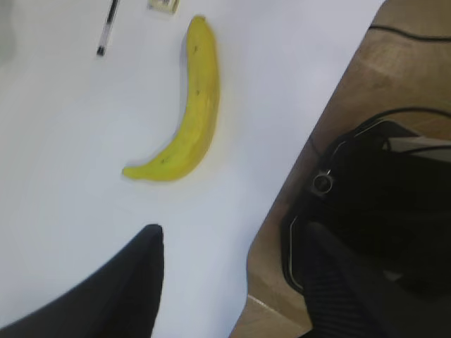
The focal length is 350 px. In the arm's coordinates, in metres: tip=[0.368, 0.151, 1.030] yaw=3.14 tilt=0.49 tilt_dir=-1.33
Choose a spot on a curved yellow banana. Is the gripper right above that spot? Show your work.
Curved yellow banana: at (185, 151)
Going straight down, the gripper lands at: (259, 214)
Error right in the picture ≈ -0.075 m
Error up in the picture ≈ 0.066 m
Picture right, in the arm's axes = (cos(yaw), sin(yaw)) = (cos(3.14), sin(3.14)) = (-1.000, 0.002)
Picture up, in the arm's axes = (-sin(yaw), cos(yaw)) = (-0.002, -1.000)
Move = error right × picture right + error up × picture up = -0.075 × (-1.000, 0.002) + 0.066 × (-0.002, -1.000) = (0.075, -0.066) m
New position = tip + move = (0.368, 0.151) + (0.075, -0.066) = (0.443, 0.085) m
Distance to move = √(0.075² + (-0.066)²) = 0.100 m
Lined up (within 0.02 m)? 0.100 ≥ 0.02, so no
